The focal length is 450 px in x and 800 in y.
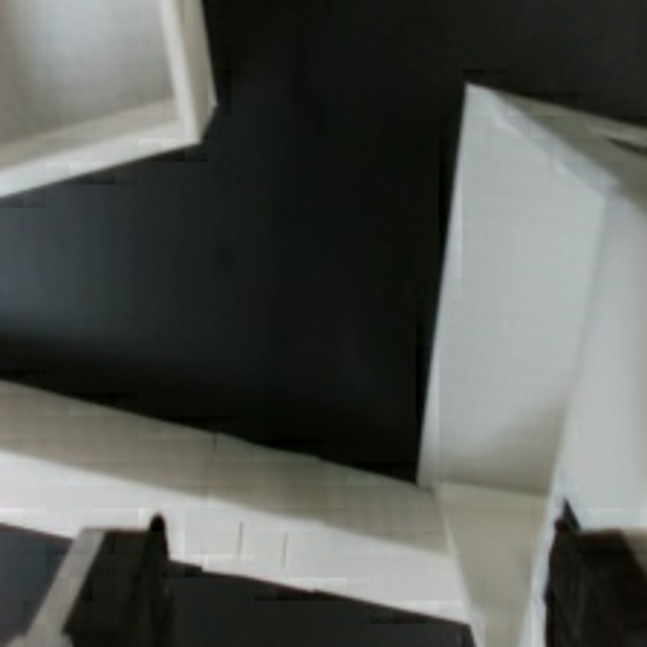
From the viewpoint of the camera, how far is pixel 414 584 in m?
0.215

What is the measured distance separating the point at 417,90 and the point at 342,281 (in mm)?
57

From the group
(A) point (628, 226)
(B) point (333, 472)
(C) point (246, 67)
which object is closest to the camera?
(A) point (628, 226)

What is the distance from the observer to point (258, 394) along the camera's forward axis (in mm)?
220

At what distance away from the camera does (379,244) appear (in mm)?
208

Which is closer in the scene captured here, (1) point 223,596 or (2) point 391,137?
(2) point 391,137

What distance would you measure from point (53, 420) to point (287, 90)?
132mm

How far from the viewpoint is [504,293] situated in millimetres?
218

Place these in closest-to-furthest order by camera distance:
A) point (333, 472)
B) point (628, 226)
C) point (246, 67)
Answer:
point (628, 226), point (246, 67), point (333, 472)

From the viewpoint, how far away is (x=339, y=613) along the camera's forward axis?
25.4 centimetres

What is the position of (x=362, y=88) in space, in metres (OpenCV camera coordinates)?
(0.014, -0.055, 0.192)

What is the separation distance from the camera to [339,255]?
0.681 feet

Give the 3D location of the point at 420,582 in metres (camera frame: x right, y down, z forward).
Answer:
(0.043, 0.070, 0.215)

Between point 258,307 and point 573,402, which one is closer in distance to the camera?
point 573,402

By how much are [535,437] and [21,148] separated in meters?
0.244

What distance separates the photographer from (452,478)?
239mm

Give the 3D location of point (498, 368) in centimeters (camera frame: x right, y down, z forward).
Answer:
(8.4, 1.4, 22.7)

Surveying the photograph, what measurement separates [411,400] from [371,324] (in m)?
0.032

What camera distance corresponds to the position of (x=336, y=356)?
0.219m

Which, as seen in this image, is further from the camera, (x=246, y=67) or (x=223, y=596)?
(x=223, y=596)

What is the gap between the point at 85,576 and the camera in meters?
0.073

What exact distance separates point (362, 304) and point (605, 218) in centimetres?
11.7

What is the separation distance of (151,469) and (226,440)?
0.035 metres
